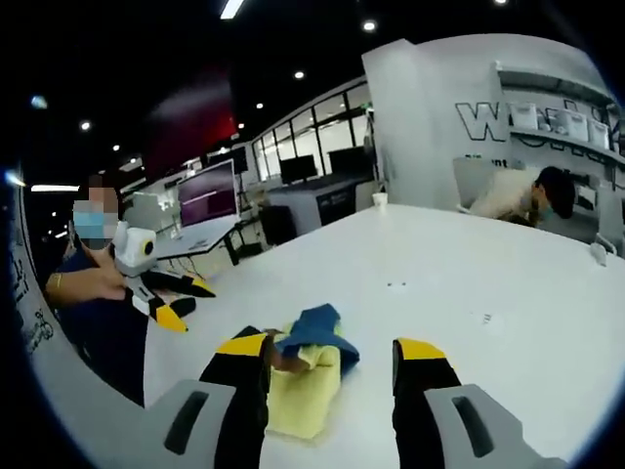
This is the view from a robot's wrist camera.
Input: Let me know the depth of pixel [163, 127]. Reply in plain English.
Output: From where the picture was taken, pixel [163, 127] is about 598 mm away.
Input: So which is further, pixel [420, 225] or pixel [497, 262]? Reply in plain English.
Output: As for pixel [420, 225] and pixel [497, 262], the farther away is pixel [420, 225].
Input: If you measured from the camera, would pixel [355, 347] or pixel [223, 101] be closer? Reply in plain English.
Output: In the depth comparison of pixel [355, 347] and pixel [223, 101], the closer one is pixel [355, 347].
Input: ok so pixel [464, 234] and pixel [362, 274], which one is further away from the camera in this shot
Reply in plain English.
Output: Of pixel [464, 234] and pixel [362, 274], the camera is farther from pixel [464, 234].
